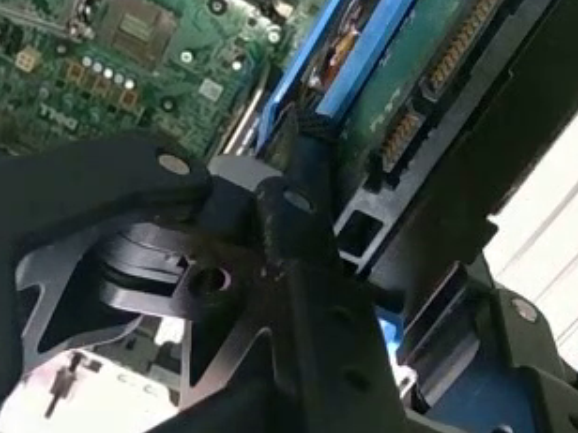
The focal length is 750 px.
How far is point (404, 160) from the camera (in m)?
0.129
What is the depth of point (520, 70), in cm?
11.7
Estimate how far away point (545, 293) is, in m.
0.574
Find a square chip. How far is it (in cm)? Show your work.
Position in the image: (139, 29)
Endpoints: (106, 13), (168, 44)
Apparent span = √((168 - 106)² + (44 - 13)²) = 69 px
Physical span ≈ 4.2 cm
Distance = focal length × physical span / apparent span = 750 × 4.2 / 69 = 45.7 cm
